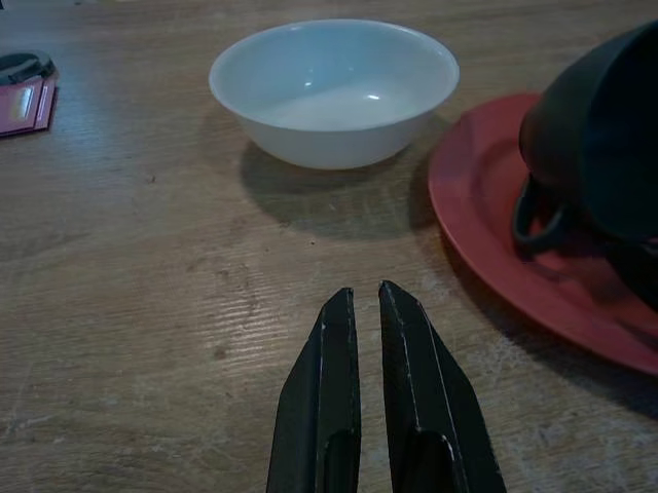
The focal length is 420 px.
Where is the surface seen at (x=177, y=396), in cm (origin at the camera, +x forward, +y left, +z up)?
(16.4, 5.9, -5.7)

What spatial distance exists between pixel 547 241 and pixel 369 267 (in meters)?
0.088

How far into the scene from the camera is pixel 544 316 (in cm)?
17.0

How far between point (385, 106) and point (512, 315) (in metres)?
0.171

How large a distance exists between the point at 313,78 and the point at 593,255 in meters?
0.222

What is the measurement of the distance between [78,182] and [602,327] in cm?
29.5

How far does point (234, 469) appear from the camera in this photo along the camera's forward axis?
14.4 cm

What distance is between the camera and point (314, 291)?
19.8cm

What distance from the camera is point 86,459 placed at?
150 millimetres

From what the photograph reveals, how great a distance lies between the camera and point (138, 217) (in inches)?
9.43

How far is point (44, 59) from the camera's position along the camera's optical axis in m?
0.388

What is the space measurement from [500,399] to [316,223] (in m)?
0.123

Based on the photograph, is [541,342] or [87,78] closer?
[541,342]

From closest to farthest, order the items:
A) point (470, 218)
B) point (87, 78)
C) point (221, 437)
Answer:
point (221, 437)
point (470, 218)
point (87, 78)

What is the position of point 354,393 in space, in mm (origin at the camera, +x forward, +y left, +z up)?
(71, -4, -24)

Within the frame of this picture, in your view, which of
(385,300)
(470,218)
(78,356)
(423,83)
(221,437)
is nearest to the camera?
(385,300)

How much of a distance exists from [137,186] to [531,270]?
227 mm

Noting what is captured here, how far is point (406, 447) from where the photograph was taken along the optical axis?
0.221 ft

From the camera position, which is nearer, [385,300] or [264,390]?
[385,300]

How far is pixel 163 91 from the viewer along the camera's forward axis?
34.7cm

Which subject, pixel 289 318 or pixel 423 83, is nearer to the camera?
pixel 289 318

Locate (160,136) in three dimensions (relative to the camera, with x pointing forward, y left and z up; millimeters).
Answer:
(299, 121, 81)

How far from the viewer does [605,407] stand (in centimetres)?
15.6
